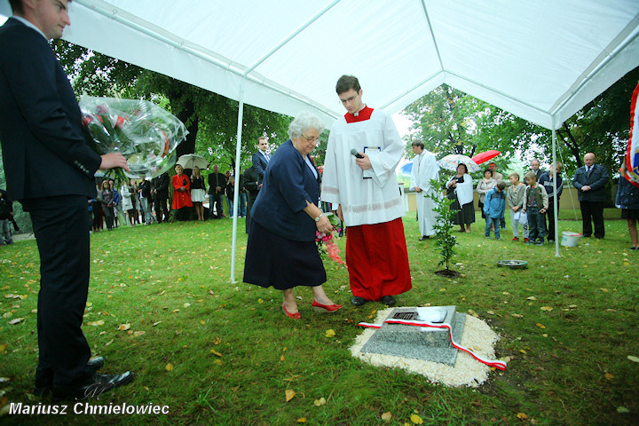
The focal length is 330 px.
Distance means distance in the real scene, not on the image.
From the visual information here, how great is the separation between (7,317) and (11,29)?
128 inches

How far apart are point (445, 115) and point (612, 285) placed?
2206cm

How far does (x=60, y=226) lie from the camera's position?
1895 mm

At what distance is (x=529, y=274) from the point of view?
4.87 m

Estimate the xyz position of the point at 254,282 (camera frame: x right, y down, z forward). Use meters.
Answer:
(-0.63, 0.67, 3.24)

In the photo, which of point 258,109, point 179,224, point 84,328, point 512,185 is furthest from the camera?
point 258,109

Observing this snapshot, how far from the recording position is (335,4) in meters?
4.23

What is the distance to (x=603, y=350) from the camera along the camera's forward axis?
8.56ft

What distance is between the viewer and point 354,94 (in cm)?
359

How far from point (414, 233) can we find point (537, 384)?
738 cm

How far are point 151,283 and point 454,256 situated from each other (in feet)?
16.9

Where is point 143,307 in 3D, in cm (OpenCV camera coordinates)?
(-204, 109, 387)

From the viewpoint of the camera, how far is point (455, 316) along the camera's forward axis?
123 inches

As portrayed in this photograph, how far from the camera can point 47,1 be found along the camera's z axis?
188 cm

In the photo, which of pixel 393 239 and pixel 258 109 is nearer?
pixel 393 239

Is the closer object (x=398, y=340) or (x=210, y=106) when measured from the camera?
(x=398, y=340)

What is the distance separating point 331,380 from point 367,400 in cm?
31

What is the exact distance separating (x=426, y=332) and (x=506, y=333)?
89 cm

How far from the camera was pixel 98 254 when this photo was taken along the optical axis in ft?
23.6

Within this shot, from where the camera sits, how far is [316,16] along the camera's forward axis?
4.09 meters

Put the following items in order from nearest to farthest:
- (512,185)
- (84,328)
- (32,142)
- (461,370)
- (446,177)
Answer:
(32,142) < (461,370) < (84,328) < (446,177) < (512,185)

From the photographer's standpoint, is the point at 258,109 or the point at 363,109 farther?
the point at 258,109

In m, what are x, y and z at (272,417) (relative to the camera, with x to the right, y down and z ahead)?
(-0.27, 1.20, 1.96)
